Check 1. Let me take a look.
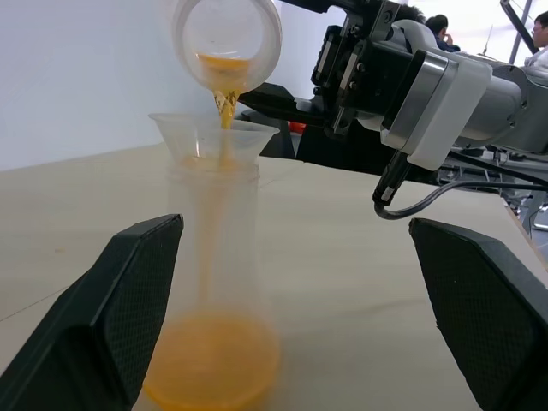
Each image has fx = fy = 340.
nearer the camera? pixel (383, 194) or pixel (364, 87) Pixel (364, 87).
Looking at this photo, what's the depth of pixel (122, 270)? 65 mm.
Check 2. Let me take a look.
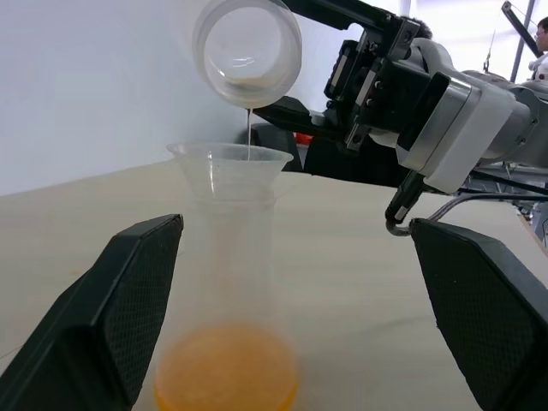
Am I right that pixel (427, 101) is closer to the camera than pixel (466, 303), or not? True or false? False.
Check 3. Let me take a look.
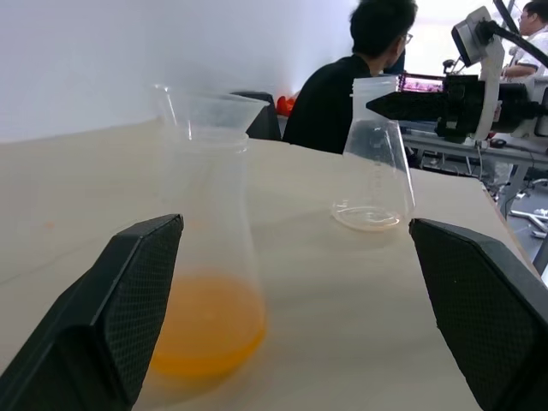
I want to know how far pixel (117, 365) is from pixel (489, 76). 332 mm.
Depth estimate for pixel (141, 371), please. 71 mm.
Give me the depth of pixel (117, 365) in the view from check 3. 62 mm.
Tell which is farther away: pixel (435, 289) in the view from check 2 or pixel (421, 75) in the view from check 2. Pixel (421, 75) in the view from check 2.
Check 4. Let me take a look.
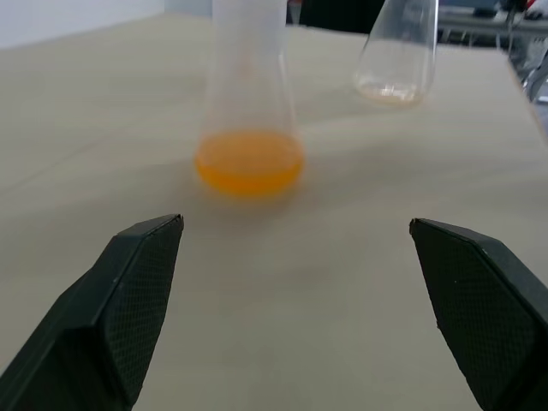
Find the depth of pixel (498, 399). 63 mm.
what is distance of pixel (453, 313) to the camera 78 mm.
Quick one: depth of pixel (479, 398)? 68 mm.
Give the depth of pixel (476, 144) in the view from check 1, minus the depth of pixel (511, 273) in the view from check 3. 139 mm.
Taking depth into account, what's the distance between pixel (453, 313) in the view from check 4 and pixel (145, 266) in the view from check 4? 70 mm.
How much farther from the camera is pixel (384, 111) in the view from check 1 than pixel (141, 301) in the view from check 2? 94 mm.
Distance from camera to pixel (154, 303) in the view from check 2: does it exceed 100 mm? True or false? False.
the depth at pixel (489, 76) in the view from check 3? 279 mm.
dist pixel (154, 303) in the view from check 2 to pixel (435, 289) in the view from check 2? 70 mm.
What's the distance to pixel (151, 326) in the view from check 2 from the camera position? 78 mm.
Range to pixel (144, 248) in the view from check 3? 73 mm.
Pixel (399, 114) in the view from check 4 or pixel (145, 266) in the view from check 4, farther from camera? Pixel (399, 114) in the view from check 4.
